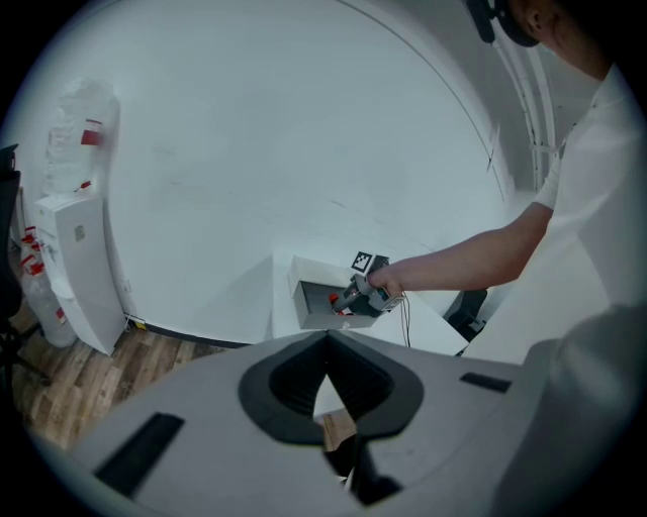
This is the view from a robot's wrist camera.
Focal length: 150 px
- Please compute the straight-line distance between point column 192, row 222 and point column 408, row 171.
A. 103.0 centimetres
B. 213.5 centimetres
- A
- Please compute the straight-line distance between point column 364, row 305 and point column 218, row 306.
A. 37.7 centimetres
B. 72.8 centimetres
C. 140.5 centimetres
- B
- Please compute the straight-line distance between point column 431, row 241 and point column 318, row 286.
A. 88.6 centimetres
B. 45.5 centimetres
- A
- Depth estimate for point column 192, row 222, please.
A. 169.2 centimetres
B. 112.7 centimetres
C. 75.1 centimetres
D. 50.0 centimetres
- D
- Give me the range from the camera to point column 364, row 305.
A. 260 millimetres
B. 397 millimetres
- B
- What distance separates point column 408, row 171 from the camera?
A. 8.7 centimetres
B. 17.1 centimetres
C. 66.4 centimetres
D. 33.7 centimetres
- C
